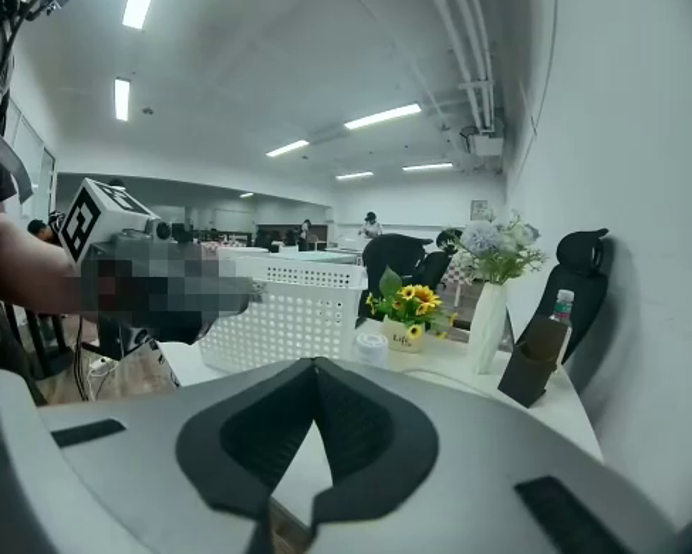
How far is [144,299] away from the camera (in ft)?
0.408

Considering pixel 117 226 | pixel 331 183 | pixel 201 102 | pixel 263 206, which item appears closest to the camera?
pixel 117 226

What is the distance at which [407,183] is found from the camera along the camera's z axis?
5692 millimetres

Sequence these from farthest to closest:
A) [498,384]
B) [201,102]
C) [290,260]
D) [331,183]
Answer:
[331,183]
[201,102]
[290,260]
[498,384]

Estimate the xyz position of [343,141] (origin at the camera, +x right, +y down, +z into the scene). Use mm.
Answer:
(7, -3465, 4888)

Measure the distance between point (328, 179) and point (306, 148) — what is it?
4.647 ft

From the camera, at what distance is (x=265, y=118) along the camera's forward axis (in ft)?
12.312

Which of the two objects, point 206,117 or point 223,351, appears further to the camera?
point 206,117

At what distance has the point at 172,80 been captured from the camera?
1989mm

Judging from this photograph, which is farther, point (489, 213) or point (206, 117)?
point (206, 117)

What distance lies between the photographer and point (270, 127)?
4133mm

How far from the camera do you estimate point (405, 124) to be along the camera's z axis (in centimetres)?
394.4

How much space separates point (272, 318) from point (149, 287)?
0.238 m

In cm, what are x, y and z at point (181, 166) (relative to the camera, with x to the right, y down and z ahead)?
(-360.3, -239.9, 352.2)

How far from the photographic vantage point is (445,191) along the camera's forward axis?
535.6cm

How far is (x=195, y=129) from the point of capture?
3.450 m

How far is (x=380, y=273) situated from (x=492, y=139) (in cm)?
395.5

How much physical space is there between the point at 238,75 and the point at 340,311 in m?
4.234

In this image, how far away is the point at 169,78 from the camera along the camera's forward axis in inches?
76.39

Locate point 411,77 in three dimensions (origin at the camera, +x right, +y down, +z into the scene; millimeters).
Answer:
(1161, -3102, 2568)

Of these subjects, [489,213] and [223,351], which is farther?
[489,213]

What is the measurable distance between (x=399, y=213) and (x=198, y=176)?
5346 mm

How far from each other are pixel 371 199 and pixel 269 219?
307.5 centimetres
